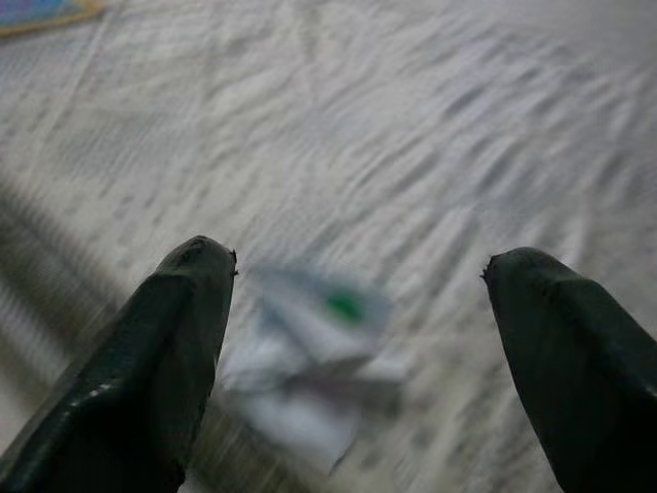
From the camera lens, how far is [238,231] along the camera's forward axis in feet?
0.744

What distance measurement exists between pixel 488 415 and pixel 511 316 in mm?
111

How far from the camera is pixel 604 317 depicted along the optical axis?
0.214 ft

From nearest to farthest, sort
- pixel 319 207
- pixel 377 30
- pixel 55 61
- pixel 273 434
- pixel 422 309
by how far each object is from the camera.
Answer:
1. pixel 273 434
2. pixel 422 309
3. pixel 319 207
4. pixel 55 61
5. pixel 377 30

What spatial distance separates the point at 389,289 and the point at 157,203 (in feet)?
0.452

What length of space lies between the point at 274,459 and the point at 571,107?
384 millimetres

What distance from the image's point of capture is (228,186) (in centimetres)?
25.0

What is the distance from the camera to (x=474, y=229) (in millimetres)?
253

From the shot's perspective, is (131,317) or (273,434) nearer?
(131,317)

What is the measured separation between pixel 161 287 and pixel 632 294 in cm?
26.5

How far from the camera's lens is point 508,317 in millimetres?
92

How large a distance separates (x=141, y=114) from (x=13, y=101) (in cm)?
8.2

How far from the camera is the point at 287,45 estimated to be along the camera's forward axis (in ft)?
1.246

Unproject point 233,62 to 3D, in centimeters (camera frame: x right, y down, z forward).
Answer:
(-8.1, -15.1, 34.8)

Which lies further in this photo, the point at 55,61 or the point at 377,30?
the point at 377,30

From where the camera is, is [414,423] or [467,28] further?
[467,28]

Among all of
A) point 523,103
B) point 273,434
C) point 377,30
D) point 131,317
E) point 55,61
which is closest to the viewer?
point 131,317

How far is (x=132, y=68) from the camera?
323 millimetres

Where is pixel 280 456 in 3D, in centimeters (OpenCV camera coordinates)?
(-1.9, 8.4, 16.1)

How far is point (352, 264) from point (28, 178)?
7.57 inches

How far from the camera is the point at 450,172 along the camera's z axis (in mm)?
287

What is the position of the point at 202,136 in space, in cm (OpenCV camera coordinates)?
(-8.6, -7.1, 27.8)

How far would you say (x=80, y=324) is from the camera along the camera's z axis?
0.213m
